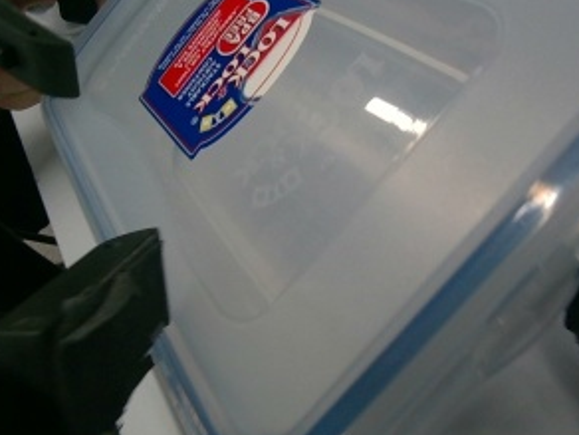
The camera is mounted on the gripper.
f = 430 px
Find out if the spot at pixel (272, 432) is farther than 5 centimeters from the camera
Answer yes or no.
yes
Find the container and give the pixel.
(385, 183)
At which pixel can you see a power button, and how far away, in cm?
not visible
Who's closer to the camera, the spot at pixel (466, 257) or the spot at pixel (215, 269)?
spot at pixel (466, 257)
